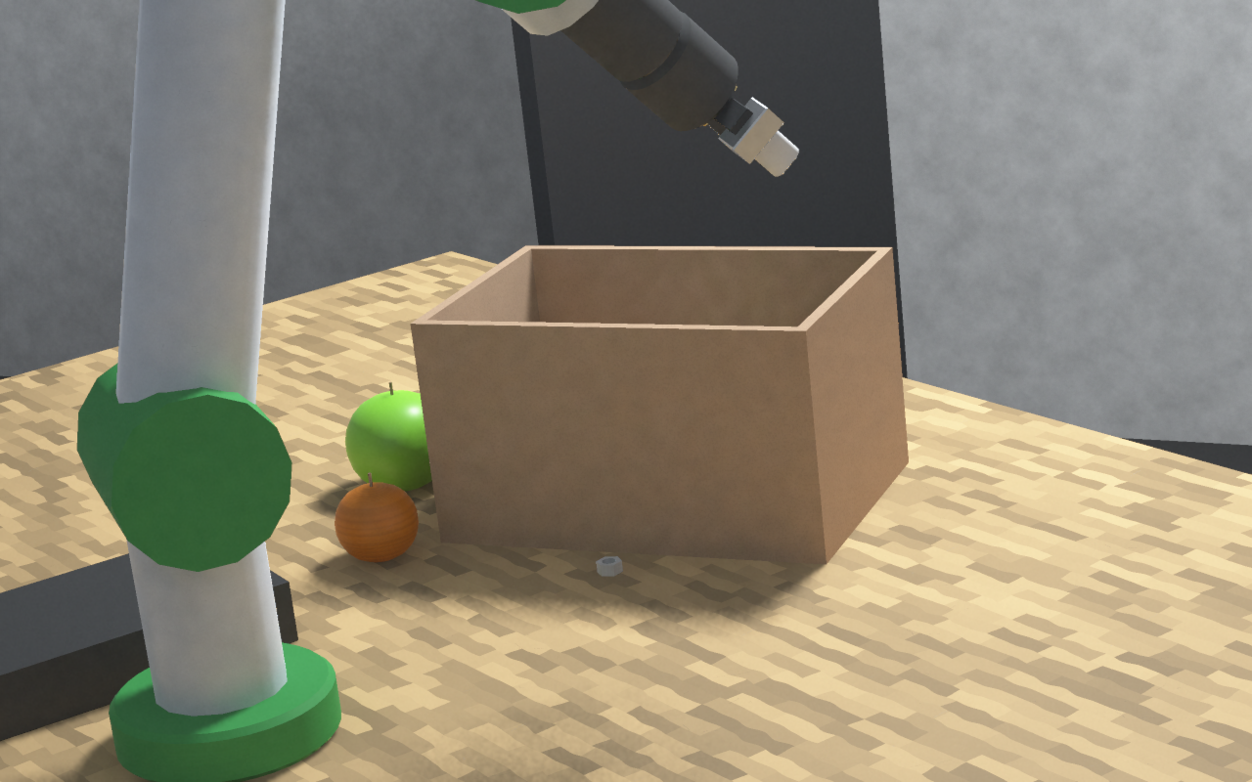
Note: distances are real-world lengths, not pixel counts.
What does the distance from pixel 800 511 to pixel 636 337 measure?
0.17 metres

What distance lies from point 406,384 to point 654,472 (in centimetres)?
51.6

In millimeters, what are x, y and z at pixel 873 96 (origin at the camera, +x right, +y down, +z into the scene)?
(314, -373, 3236)

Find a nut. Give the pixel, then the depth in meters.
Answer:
(609,566), 1.788 meters

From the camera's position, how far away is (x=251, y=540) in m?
1.52

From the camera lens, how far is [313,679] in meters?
1.59

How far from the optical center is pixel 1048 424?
1.99 m

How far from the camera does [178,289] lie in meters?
1.48

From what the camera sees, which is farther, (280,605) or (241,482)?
(280,605)

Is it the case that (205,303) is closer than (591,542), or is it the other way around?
(205,303)

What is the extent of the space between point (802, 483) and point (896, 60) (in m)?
2.49

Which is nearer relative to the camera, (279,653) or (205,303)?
(205,303)

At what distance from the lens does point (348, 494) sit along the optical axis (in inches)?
73.06

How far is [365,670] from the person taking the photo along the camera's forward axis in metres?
1.68

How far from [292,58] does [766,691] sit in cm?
325.7

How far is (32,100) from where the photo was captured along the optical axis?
16.291ft

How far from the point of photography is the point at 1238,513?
5.830 feet

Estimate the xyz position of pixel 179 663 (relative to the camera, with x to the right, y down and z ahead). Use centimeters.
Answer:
(-27.1, 16.5, 155.0)
